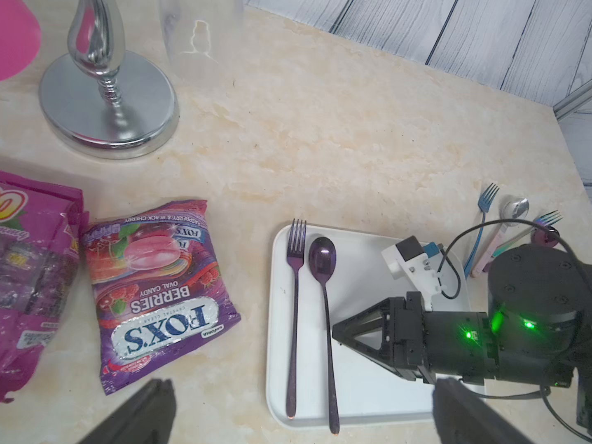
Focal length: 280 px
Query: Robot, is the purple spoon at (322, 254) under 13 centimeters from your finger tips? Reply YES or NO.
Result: NO
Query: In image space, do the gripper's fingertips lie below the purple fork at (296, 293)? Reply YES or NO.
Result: YES.
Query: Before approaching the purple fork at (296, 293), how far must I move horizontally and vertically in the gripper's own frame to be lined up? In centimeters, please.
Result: To line the gripper up with the purple fork at (296, 293) in its own frame, it should move 0.4 centimeters right and 13.1 centimeters down.
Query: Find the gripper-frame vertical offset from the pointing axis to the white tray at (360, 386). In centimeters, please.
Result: The up/down offset of the white tray at (360, 386) from the tool axis, in the tool frame, is 21.8 centimeters down.
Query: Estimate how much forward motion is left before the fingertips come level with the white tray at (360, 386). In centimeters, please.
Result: About 15.1 centimeters along the axis.
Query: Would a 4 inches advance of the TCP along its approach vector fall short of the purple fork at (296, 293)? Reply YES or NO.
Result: YES
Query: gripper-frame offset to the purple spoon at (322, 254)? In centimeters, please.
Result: Move 3.8 centimeters right, 9.9 centimeters down and 23.7 centimeters forward.
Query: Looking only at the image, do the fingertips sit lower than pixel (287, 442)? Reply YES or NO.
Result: NO.
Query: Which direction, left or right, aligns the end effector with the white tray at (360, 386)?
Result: Pretty sure it's right.
